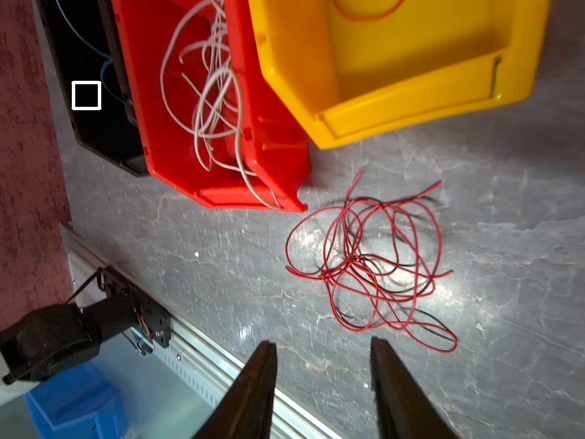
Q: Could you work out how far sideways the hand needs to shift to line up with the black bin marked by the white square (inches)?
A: 9.8 inches left
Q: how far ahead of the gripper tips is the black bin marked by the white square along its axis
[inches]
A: 8.7 inches
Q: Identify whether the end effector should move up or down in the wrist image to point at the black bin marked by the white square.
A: up
